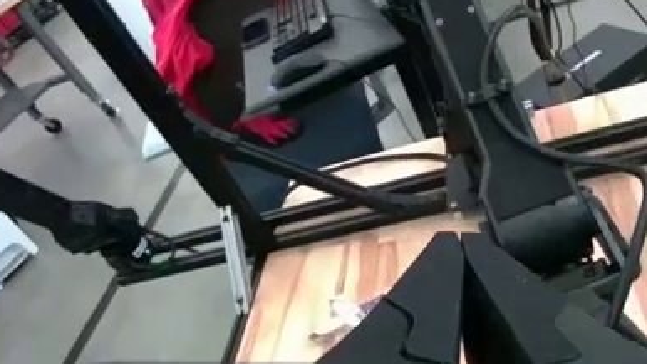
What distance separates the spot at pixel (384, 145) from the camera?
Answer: 163.2 cm.
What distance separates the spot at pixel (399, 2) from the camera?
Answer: 42.2 cm.
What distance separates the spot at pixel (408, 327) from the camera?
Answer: 6.7 cm.
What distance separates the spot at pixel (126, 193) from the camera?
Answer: 323.2 cm.
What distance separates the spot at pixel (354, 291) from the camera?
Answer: 72.8 cm.
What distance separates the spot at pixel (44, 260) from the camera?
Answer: 305.1 cm.
